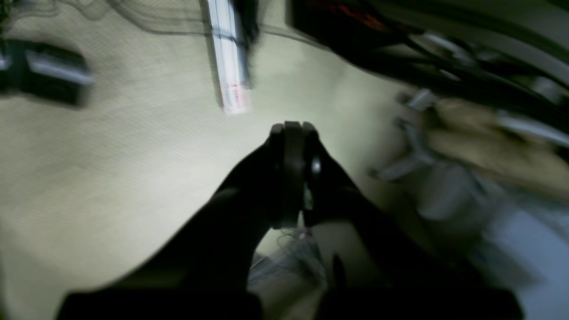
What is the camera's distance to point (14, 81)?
1.282ft

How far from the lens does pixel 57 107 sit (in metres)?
0.443

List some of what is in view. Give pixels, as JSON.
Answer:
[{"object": "pale upright post", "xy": [228, 57]}]

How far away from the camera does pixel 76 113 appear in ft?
1.528

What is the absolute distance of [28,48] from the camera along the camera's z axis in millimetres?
381
